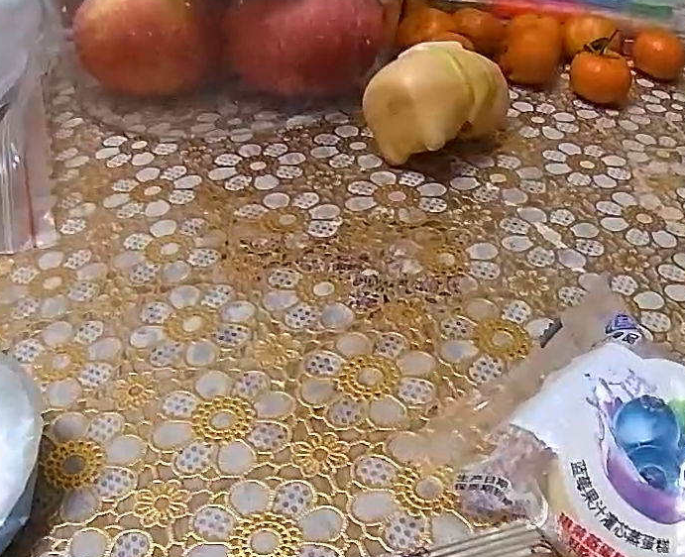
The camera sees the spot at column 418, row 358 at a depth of 24.4 centimetres.
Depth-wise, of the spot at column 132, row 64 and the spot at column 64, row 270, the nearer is the spot at column 64, row 270.
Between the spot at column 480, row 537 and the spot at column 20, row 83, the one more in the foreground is the spot at column 480, row 537.
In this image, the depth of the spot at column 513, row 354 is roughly 24.5 centimetres.
